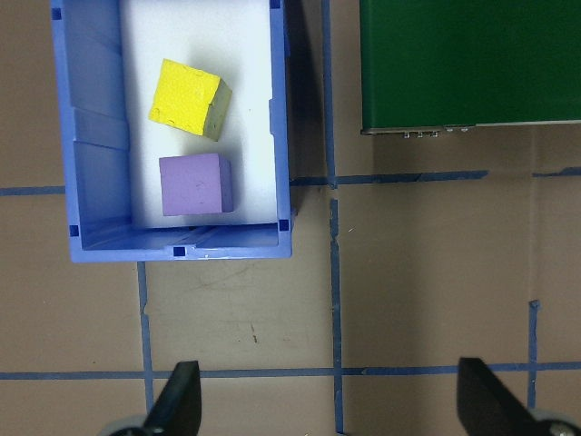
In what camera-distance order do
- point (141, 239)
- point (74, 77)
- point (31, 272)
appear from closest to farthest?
point (74, 77) → point (141, 239) → point (31, 272)

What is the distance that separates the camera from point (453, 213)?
1.645 feet

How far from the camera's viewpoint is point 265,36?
1.507ft

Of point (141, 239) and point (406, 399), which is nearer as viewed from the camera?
point (141, 239)

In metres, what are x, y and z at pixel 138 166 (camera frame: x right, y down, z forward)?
(-0.177, -0.059, 0.478)

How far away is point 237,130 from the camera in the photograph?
1.550ft

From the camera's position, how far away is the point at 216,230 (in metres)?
0.466

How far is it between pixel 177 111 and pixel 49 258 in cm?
27.5

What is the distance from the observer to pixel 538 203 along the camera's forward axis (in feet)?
1.629

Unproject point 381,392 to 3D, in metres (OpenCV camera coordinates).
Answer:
(0.111, 0.220, 0.529)

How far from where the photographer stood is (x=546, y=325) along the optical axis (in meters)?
0.511

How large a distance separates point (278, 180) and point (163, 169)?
0.125m

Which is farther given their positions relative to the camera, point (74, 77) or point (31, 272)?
point (31, 272)

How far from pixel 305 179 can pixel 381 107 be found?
127 mm

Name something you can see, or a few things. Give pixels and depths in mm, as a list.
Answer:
- yellow block (188, 99): 408 mm

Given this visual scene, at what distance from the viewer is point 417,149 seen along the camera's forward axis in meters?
0.495

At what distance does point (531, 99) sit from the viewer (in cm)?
41.9

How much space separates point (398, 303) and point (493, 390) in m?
0.408
